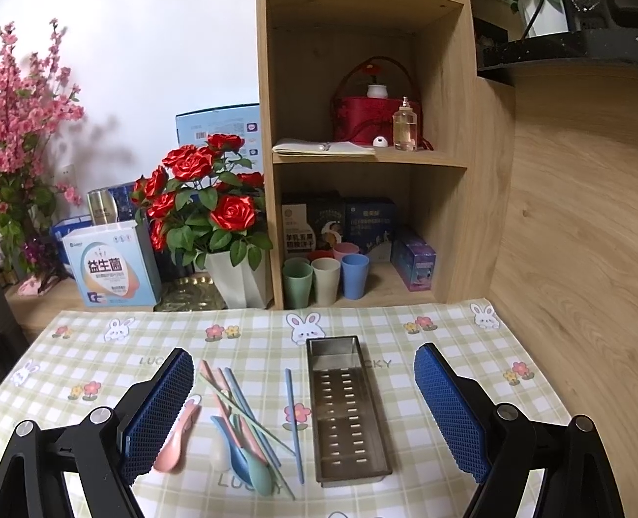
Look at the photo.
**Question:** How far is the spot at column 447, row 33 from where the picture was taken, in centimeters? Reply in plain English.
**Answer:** Depth: 51.1 cm.

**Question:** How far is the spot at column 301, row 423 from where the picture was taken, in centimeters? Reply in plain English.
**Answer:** Depth: 41.8 cm.

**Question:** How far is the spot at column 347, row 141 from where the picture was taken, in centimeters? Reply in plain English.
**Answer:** Depth: 72.4 cm.

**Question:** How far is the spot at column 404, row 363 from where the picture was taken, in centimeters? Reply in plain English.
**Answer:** Depth: 53.2 cm.

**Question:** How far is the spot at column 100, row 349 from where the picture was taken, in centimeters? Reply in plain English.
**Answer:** Depth: 53.5 cm.

